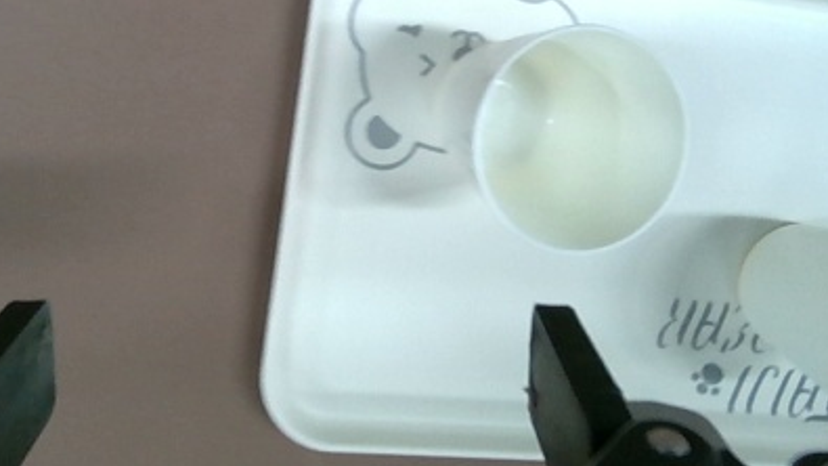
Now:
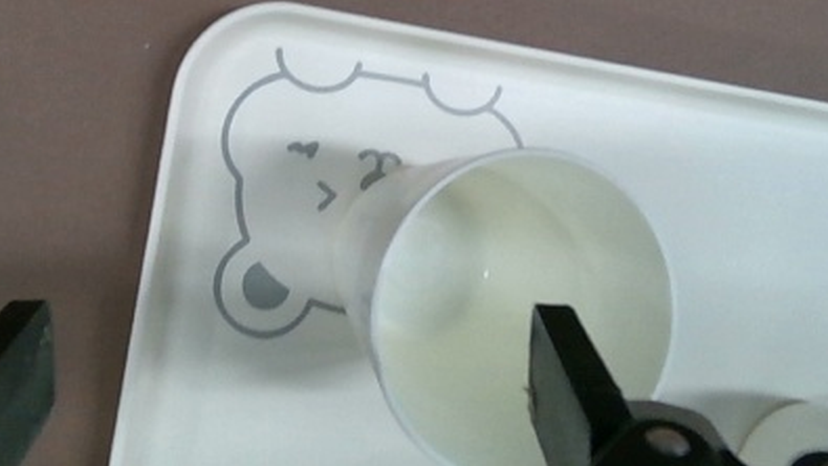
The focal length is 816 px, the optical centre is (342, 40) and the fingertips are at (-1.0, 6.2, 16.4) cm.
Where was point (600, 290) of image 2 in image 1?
[637, 132]
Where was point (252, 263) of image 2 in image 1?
[373, 115]
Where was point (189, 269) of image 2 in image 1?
[327, 120]
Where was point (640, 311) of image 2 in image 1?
[664, 148]
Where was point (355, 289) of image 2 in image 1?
[455, 129]
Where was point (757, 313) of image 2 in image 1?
[763, 156]
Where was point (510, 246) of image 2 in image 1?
[569, 100]
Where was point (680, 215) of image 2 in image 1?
[703, 78]
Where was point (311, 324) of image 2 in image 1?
[417, 160]
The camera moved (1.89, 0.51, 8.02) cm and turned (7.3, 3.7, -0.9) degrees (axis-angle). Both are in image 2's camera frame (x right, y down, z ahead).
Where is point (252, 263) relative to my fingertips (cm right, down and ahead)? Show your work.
In image 1: (373, 115)
Lens distortion: small
With the camera's turn undone = (373, 115) rotated by (-7.3, -3.7, 0.9) degrees = (318, 222)
Parallax in x = 318 - 252 = 66 px
Pixels from centre = 318 - 342 = -24 px
Depth = (focal length * move right - pixels from centre * move ahead) / parallax = (816 * 1.89 - (-24) * 8.02) / 66 = (1542.24 - (-192.48)) / 66 = 1734.72 / 66 = 26.3 cm
Right of the camera = (x - centre x) * depth / focal length = (252 - 342) * 26.3 / 816 = -2.9 cm
Down from the camera = (y - centre y) * depth / focal length = (263 - 40) * 26.3 / 816 = 7.2 cm
Offset = (right, down, depth) - fingertips = (-2.9, 7.2, 26.3) - (-1.0, 6.2, 16.4) = (-1.9, 1.0, 9.9) cm
Between the fingers? no
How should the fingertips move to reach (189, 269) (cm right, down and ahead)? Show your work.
In image 1: (327, 120)
Lens distortion: small
With the camera's turn undone = (327, 120) rotated by (-7.3, -3.7, 0.9) degrees = (271, 227)
Parallax in x = 271 - 189 = 82 px
Pixels from centre = 271 - 342 = -71 px
Depth = (focal length * move right - pixels from centre * move ahead) / parallax = (816 * 1.89 - (-71) * 8.02) / 82 = (1542.24 - (-569.42)) / 82 = 2111.66 / 82 = 25.8 cm
Right of the camera = (x - centre x) * depth / focal length = (189 - 342) * 25.8 / 816 = -4.8 cm
Down from the camera = (y - centre y) * depth / focal length = (269 - 40) * 25.8 / 816 = 7.2 cm
Offset = (right, down, depth) - fingertips = (-4.8, 7.2, 25.8) - (-1.0, 6.2, 16.4) = (-3.8, 1.0, 9.4) cm
Between the fingers? no
